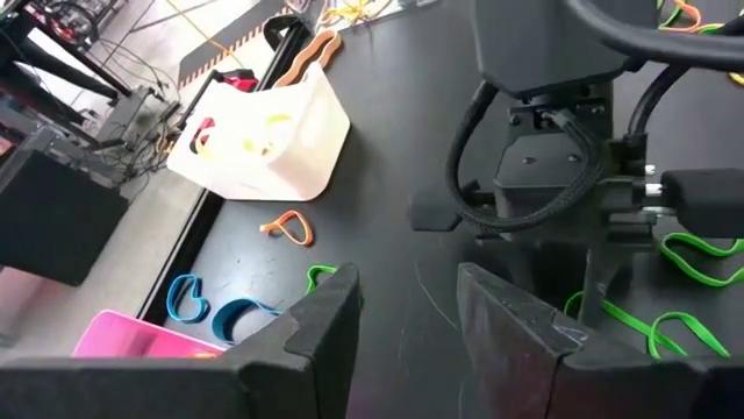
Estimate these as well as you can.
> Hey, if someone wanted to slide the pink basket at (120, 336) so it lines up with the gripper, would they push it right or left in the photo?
right
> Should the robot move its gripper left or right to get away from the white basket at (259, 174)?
right
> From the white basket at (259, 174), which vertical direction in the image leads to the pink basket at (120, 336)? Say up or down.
down
